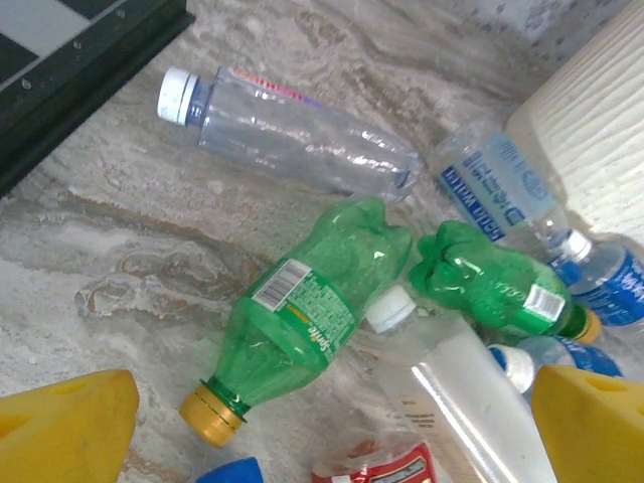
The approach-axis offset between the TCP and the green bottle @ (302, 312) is 94 millimeters.
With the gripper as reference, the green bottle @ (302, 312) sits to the left.
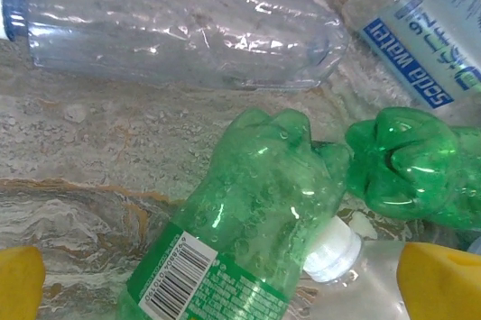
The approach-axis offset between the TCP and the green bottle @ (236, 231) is 35 millimeters.
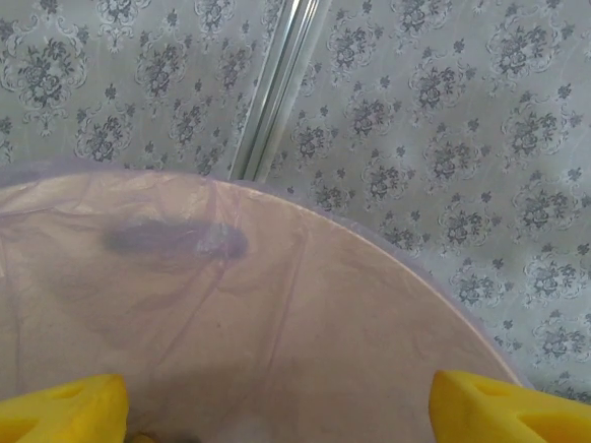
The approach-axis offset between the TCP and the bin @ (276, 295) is 157 millimeters.
